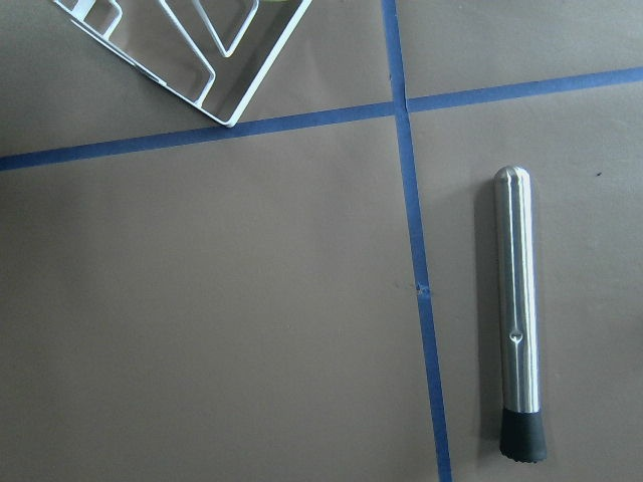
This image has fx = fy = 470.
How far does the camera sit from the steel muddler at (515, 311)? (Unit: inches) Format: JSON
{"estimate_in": 12.8}
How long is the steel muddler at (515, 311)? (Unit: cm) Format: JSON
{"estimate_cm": 20.7}
